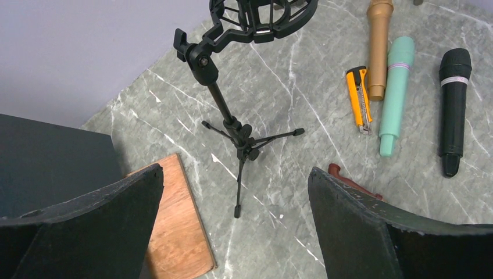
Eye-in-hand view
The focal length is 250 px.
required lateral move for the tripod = Left.
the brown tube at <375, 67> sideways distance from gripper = Right by 24.8 cm.
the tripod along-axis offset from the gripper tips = 10.5 cm.
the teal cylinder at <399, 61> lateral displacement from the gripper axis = Right by 28.4 cm.
